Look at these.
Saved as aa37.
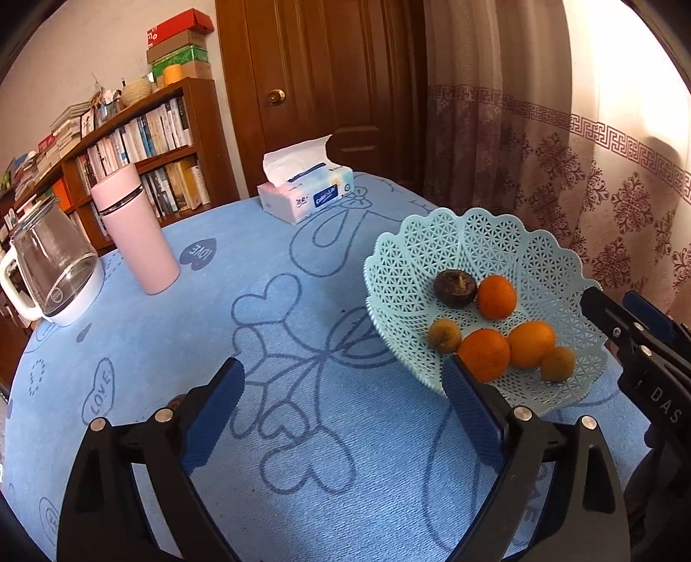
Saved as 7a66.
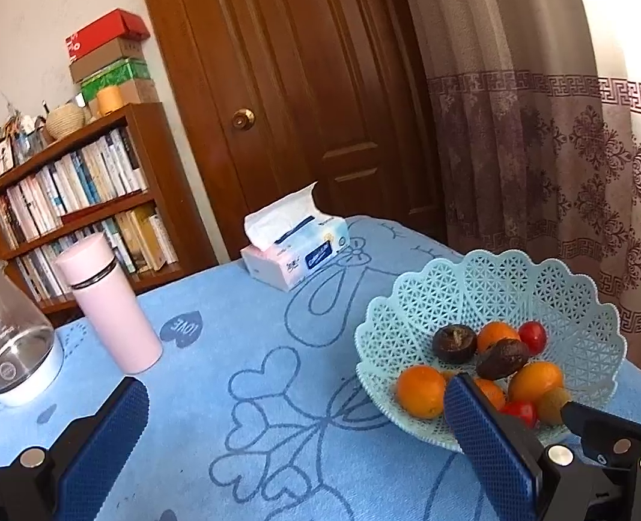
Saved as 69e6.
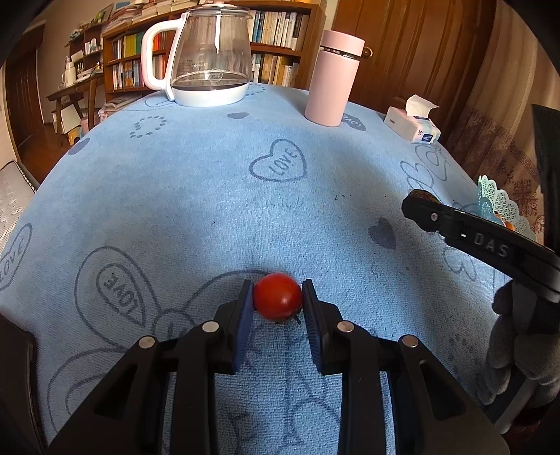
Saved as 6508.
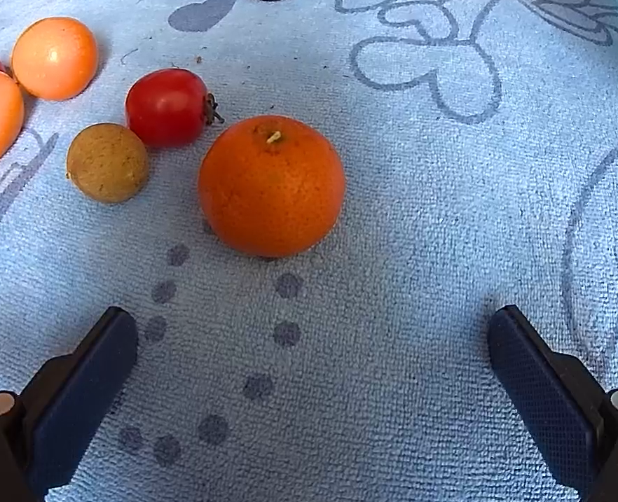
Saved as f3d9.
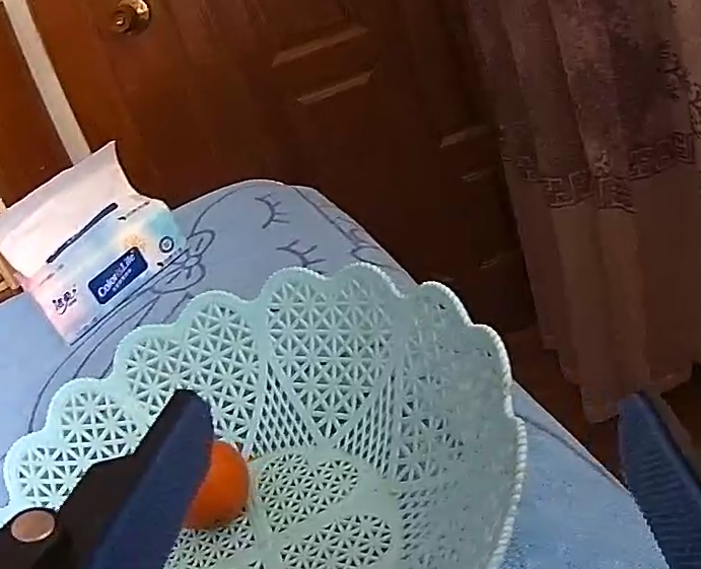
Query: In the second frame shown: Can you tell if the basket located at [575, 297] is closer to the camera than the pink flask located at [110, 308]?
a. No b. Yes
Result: b
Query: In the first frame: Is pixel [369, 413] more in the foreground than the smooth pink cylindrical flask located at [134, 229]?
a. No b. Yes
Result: b
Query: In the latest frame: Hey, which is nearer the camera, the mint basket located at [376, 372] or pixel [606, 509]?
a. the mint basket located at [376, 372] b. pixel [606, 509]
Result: b
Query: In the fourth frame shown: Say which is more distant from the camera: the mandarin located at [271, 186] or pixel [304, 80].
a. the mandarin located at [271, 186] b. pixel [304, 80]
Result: b
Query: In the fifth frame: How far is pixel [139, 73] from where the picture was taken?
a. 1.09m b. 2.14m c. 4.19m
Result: a
